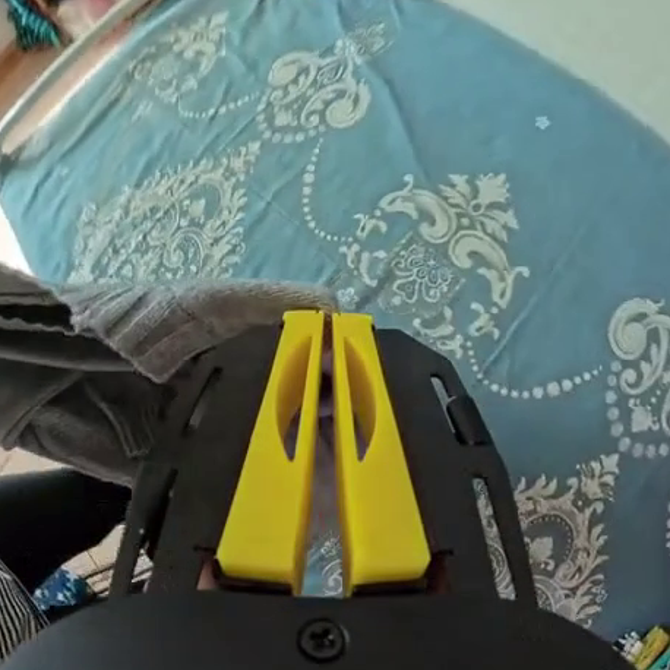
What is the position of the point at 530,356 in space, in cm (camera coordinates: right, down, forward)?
(28.0, 3.2, 54.8)

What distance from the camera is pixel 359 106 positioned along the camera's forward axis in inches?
25.95

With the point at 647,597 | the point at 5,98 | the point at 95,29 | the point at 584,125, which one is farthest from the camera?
the point at 5,98

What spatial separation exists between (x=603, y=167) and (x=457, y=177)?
0.850ft

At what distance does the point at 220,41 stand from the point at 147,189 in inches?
15.73

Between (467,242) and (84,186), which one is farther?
(84,186)

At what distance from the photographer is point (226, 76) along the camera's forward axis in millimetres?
741

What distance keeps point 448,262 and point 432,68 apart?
0.39 meters

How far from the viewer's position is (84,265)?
712 millimetres

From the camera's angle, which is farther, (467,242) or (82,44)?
(82,44)

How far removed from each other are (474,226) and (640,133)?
383 millimetres

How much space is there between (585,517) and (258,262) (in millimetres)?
628

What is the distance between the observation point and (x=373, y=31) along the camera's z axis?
2.263 ft

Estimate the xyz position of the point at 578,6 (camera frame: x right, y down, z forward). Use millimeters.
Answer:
(413, -541, 474)

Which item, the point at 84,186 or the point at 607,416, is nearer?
the point at 607,416

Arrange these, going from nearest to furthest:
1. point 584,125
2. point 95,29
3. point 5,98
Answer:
point 584,125 < point 95,29 < point 5,98

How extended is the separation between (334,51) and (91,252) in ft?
2.06

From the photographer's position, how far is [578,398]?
1.714ft

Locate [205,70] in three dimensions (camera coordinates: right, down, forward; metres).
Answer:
(-0.282, -0.577, 0.757)

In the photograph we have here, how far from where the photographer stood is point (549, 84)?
60.2 centimetres

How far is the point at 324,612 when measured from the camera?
4.9 cm

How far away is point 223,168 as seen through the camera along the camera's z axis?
2.286ft

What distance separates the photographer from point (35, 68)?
1834 mm
